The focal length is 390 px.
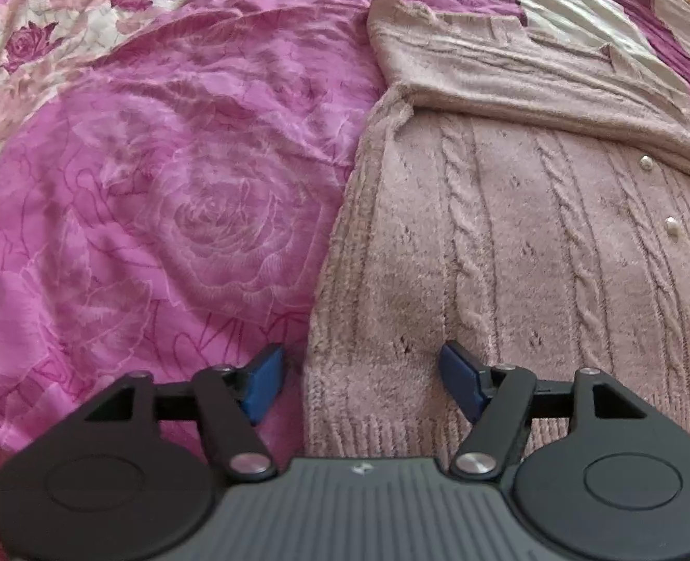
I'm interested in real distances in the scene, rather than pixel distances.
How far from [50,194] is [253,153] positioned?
0.133 meters

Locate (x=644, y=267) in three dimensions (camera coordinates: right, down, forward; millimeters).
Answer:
(183, -5, 185)

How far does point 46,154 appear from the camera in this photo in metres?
0.195

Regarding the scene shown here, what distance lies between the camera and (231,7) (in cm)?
31.8

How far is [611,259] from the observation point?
0.186 m

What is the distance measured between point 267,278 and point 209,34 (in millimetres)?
268

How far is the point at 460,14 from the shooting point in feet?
1.097

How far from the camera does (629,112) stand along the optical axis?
0.252 metres

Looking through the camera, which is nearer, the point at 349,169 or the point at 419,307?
the point at 419,307

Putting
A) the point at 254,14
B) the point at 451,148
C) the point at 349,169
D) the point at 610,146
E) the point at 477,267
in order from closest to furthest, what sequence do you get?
1. the point at 477,267
2. the point at 349,169
3. the point at 451,148
4. the point at 610,146
5. the point at 254,14

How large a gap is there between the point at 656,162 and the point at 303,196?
29.9 cm

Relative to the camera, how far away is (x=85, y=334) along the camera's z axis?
5.91 inches

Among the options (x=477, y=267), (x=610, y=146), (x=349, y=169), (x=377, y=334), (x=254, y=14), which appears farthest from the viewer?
(x=254, y=14)

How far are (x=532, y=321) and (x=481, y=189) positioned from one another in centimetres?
8.4

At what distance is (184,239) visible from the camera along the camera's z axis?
179 millimetres

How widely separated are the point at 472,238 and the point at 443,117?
0.338ft

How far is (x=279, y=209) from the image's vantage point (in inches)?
7.40

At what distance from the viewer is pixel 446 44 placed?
0.934 ft

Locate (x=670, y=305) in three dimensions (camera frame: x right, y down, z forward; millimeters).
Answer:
(196, 19, 172)

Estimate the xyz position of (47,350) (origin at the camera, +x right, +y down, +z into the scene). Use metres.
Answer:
(-0.141, 0.035, 0.140)

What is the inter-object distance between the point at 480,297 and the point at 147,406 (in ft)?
0.471

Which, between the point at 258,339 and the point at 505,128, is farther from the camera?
the point at 505,128

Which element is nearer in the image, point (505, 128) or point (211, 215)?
point (211, 215)
